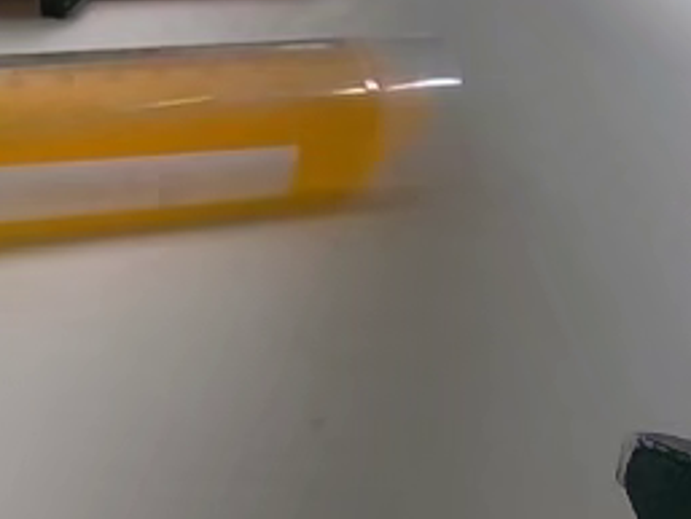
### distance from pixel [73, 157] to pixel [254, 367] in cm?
Straight line: 4.6cm.

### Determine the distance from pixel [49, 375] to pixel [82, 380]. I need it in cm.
Best guess: 0.5cm.

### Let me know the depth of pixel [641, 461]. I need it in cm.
Depth: 10.2cm.

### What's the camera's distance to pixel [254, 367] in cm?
It's 16.4cm away.

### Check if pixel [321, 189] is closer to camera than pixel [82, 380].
No

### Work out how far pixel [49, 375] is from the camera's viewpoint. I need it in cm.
15.7cm.

